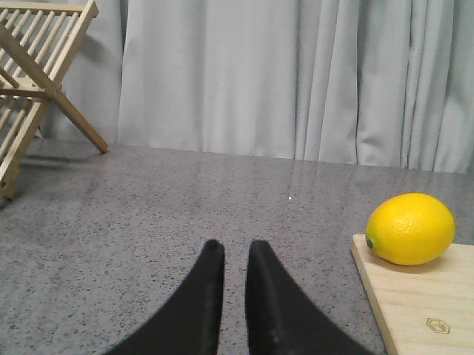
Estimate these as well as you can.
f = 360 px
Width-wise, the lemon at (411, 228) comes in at 3 inches.
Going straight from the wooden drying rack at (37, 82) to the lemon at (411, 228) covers 20 inches.
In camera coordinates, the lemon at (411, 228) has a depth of 13 inches.
